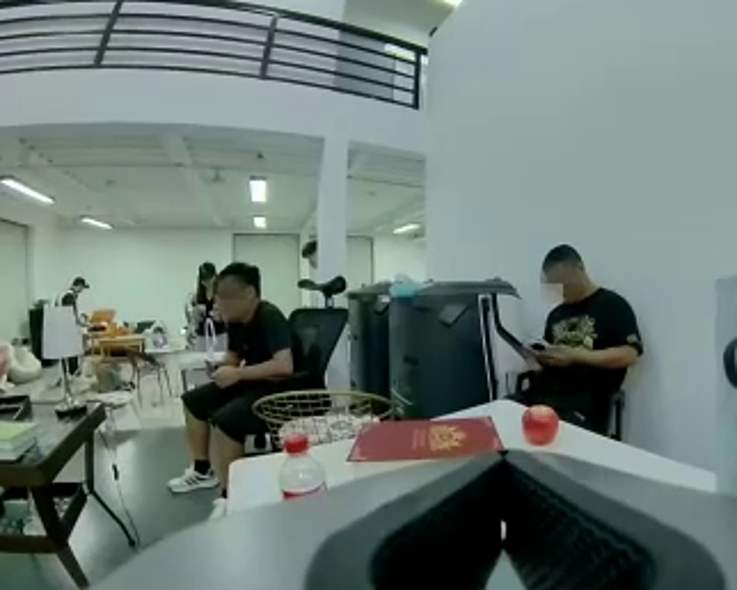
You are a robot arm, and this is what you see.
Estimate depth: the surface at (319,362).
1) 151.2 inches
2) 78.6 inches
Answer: 2) 78.6 inches
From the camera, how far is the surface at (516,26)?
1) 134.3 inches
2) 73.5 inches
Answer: 2) 73.5 inches
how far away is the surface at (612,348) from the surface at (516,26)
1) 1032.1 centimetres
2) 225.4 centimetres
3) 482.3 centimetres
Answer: 2) 225.4 centimetres
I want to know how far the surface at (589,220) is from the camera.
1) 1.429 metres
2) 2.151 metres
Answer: 1) 1.429 metres
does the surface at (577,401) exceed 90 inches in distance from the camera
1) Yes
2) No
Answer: 2) No
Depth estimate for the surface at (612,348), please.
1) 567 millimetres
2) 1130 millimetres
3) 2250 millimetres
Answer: 2) 1130 millimetres
